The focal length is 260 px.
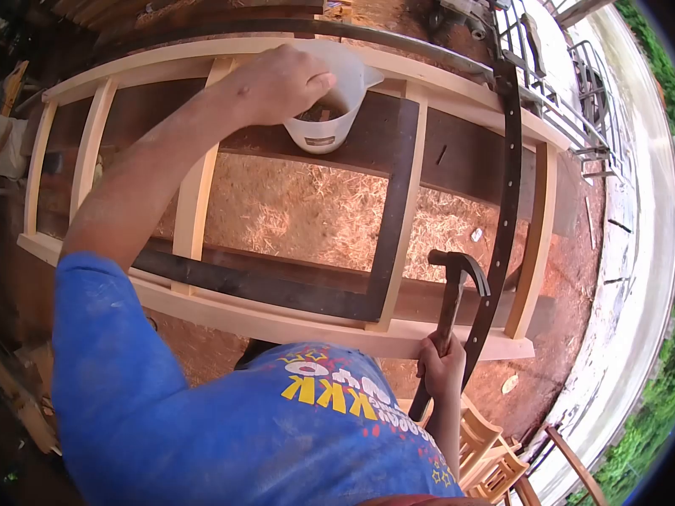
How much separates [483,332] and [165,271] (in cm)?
60.9

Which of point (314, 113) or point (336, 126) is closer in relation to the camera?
point (336, 126)

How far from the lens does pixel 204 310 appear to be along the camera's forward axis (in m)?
0.41

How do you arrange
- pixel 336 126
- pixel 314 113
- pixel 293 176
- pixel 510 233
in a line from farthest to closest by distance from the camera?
1. pixel 293 176
2. pixel 314 113
3. pixel 510 233
4. pixel 336 126

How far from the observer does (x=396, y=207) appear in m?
0.42

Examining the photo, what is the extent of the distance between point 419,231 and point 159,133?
132.5 centimetres

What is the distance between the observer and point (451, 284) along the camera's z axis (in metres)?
0.39

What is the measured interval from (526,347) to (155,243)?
2.983ft

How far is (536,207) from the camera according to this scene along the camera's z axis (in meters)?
0.46

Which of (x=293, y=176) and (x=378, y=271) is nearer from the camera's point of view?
(x=378, y=271)

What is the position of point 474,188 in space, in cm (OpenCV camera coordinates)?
(31.4, -14.3, 51.8)

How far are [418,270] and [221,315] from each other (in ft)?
3.83

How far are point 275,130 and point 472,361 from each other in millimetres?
606

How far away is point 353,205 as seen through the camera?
4.419 feet

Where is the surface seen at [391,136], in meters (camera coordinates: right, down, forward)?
(0.113, -0.238, 0.487)

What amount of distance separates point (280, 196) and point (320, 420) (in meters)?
1.20

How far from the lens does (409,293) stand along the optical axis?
534 millimetres

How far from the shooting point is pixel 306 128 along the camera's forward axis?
340mm

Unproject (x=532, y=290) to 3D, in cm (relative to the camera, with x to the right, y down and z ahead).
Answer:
(44.3, 8.8, 46.0)

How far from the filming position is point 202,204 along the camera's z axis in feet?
1.37

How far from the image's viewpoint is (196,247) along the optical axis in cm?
42.4

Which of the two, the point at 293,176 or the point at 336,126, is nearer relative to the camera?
the point at 336,126

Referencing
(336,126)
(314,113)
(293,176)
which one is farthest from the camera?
(293,176)
